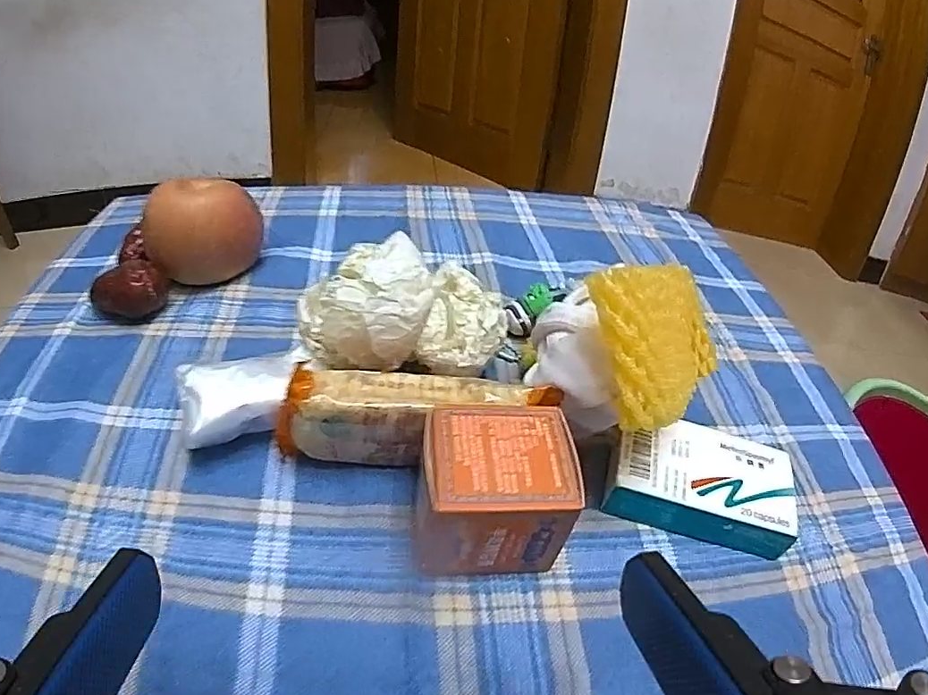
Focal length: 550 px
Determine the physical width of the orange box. Around 2.1 inches.
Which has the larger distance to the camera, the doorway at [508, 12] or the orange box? The doorway.
